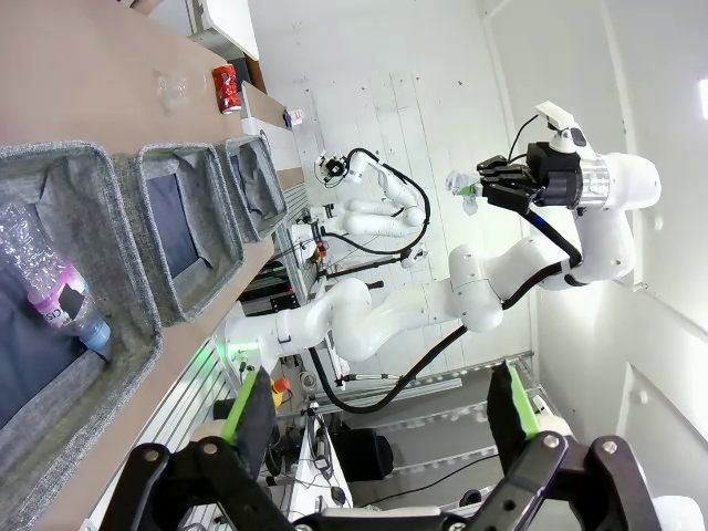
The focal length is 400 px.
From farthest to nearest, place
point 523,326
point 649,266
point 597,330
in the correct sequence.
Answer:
point 523,326, point 597,330, point 649,266

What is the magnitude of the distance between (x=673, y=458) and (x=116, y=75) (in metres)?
2.99

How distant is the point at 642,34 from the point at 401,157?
2378mm

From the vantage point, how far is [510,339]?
395.5 centimetres

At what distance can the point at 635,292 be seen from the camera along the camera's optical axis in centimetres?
207.7

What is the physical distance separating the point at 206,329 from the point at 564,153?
2.047 ft

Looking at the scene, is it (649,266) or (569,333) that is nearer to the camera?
(649,266)

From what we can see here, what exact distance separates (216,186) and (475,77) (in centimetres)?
336.0

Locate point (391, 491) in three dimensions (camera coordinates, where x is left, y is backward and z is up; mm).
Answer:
(-274, -2953, -1801)

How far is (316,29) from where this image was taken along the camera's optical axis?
3.20m

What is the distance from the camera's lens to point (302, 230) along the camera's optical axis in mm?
2148

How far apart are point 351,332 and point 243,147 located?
534mm

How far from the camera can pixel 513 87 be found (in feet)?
10.20

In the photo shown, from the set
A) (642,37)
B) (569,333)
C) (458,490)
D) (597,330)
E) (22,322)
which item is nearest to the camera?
(22,322)

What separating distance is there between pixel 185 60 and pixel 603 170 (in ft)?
2.68

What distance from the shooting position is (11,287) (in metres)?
0.26

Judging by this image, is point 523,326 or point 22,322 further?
point 523,326

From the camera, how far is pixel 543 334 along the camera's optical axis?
3.58m

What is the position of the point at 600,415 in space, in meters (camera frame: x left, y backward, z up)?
(-1.907, -2.619, -1.126)

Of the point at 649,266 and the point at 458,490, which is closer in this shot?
the point at 649,266

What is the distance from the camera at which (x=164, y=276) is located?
419 mm

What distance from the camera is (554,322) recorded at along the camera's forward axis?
3.31 meters

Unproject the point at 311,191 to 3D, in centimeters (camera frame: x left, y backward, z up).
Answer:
(39.2, -334.5, 68.0)
